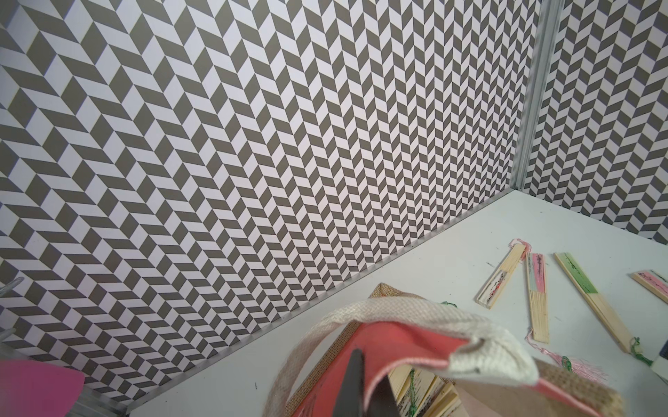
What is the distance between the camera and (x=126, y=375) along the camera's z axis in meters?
0.453

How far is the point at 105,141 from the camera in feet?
1.001

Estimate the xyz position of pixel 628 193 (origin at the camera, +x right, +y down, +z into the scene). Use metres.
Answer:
(0.671, -0.073, 0.566)

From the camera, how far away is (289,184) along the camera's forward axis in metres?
0.445

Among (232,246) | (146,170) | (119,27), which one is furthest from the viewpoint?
(232,246)

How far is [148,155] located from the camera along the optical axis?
1.090 feet

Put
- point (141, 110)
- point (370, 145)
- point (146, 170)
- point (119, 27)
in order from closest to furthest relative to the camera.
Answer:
point (119, 27) → point (141, 110) → point (146, 170) → point (370, 145)

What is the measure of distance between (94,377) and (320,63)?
0.666 metres

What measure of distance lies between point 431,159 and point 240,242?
1.544 ft

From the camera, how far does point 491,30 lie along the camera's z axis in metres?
0.501

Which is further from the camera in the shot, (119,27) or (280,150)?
(280,150)

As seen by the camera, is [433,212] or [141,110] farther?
[433,212]

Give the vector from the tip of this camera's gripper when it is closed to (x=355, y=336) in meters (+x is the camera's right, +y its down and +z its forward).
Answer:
(0.001, 0.005, 0.025)

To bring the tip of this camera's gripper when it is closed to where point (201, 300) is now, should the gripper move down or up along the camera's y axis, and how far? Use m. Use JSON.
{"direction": "down", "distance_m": 0.094}

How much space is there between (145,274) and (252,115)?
12.26 inches

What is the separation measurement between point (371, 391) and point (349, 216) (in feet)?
1.570

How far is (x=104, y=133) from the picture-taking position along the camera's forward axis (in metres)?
0.302

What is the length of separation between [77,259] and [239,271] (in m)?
0.223

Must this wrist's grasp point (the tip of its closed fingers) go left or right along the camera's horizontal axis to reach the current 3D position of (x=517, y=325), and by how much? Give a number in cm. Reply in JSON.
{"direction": "right", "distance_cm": 30.7}

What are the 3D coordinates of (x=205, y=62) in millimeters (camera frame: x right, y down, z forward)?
(-203, -208, 320)

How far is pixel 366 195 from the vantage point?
1.760ft

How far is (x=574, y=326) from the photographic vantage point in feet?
1.359

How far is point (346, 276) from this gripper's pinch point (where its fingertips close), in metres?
0.527

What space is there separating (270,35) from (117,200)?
0.315m

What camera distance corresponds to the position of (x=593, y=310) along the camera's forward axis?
0.423m

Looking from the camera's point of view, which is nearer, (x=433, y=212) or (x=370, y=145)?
(x=370, y=145)

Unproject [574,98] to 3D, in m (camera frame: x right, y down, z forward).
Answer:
(0.555, -0.296, 0.584)
